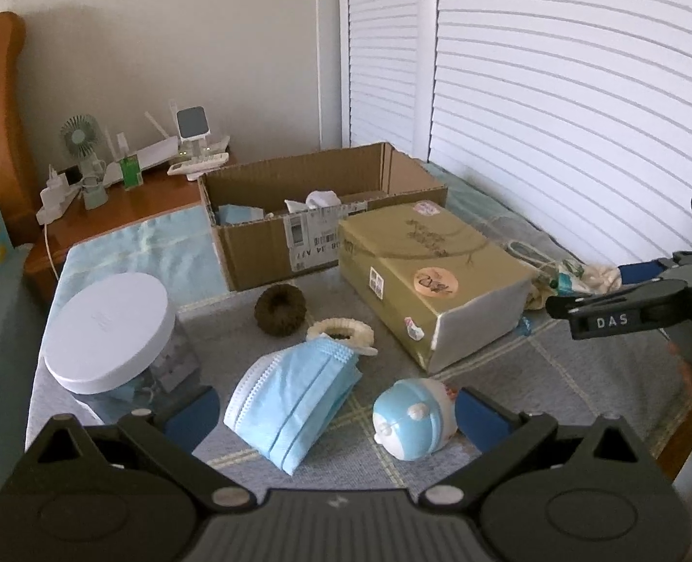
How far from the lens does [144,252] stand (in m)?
0.374

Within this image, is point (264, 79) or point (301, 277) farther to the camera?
point (264, 79)

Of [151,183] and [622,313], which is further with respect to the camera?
[151,183]

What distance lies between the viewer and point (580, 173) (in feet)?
1.115

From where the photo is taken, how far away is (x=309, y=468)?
0.191m

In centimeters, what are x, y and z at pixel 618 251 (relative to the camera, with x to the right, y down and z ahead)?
(30.0, -3.8, 31.6)

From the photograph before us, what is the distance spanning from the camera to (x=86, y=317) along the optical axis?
0.194 m

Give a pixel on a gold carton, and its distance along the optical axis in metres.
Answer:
[434, 274], 0.235 metres

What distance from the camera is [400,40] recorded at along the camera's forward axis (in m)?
0.613

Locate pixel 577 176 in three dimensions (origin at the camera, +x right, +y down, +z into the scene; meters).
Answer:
(0.266, -0.124, 0.345)

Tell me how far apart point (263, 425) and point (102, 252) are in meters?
0.344

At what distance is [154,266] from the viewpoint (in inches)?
13.90

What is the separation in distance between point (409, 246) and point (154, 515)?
0.238m

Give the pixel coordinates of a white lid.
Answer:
(109, 328)

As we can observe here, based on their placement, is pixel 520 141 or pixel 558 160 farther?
pixel 520 141

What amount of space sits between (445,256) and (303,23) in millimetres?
902

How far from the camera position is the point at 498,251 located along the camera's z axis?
0.259 m

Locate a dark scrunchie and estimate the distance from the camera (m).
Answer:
(279, 309), 0.290 m

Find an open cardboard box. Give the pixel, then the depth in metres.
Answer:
(264, 248), 0.299 metres

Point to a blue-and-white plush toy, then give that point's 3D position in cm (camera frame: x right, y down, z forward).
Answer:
[412,423], at (3.4, 7.1, 17.0)

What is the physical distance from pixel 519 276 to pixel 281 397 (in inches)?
7.07

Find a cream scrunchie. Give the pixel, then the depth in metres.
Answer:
(343, 328), 0.268 metres

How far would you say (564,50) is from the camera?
0.959 feet
